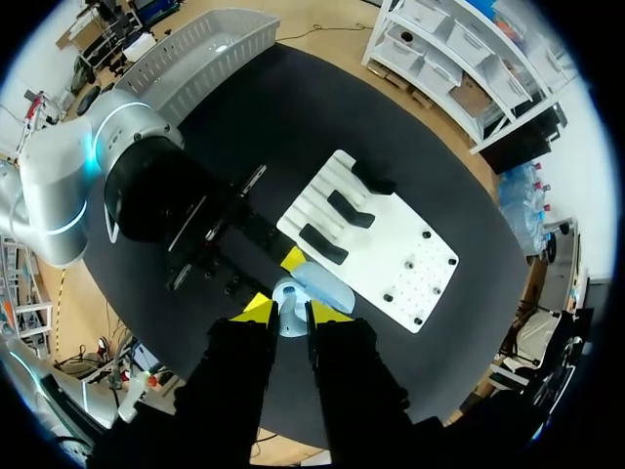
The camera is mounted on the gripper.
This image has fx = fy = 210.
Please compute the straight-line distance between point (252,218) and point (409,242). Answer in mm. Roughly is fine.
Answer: 252mm.
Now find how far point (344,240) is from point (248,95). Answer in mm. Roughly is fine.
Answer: 307mm.
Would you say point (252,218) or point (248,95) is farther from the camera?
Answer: Point (248,95).
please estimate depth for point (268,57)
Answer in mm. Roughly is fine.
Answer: 329mm.
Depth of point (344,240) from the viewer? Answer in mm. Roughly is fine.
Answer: 289mm.
